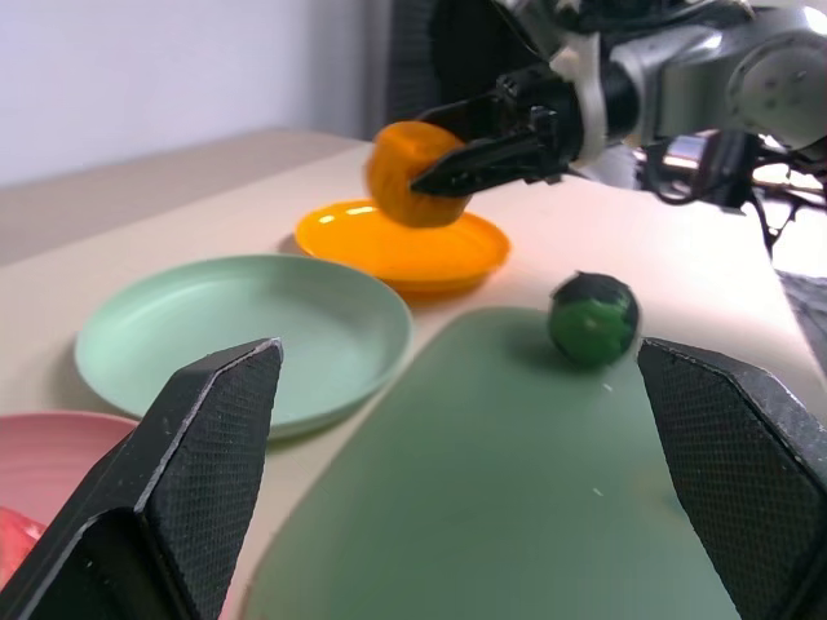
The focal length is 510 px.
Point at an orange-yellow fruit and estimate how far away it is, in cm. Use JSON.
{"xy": [408, 147], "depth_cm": 30.9}
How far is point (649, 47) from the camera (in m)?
0.280
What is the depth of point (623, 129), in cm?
29.3
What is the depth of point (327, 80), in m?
1.048
